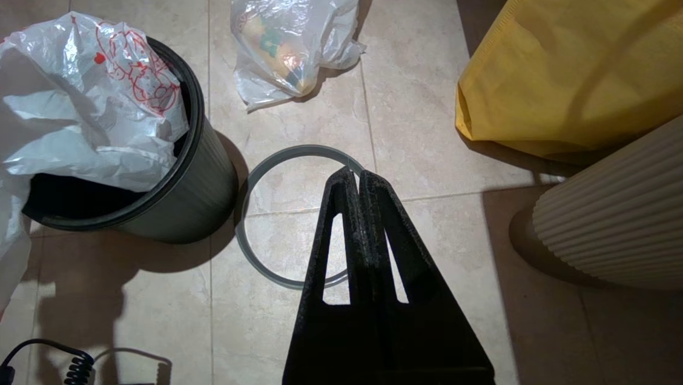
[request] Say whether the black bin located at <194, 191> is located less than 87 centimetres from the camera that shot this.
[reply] yes
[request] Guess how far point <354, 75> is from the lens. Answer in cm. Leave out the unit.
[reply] 75.0
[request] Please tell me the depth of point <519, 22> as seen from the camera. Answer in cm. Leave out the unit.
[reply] 52.1
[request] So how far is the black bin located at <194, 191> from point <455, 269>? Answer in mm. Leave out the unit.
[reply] 426
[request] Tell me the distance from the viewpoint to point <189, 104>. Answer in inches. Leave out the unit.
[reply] 20.3
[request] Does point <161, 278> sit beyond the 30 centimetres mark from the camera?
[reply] yes
